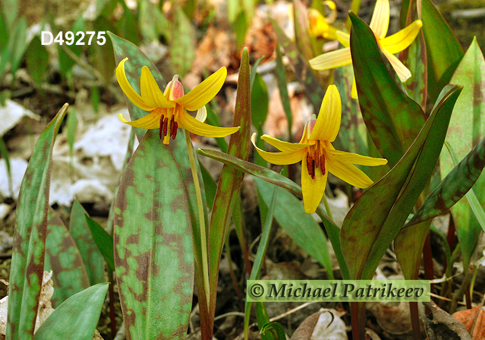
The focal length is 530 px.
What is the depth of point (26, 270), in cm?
23.0
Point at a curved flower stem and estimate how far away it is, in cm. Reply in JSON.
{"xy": [200, 217], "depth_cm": 25.4}
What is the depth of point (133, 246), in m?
0.243
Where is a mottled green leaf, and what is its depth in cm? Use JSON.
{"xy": [229, 181], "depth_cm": 26.1}
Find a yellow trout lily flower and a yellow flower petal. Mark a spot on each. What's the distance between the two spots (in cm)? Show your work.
Yellow trout lily flower: at (320, 153), depth ≈ 24.3 cm
Yellow flower petal: at (202, 126), depth ≈ 24.4 cm
Difference across the image ≈ 5.6 cm
Depth difference = 24.4 − 24.3 = 0.1 cm
Distance = √(difference across the image² + depth difference²) = √(5.6² + 0.1²) = 5.6 cm
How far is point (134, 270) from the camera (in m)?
0.242
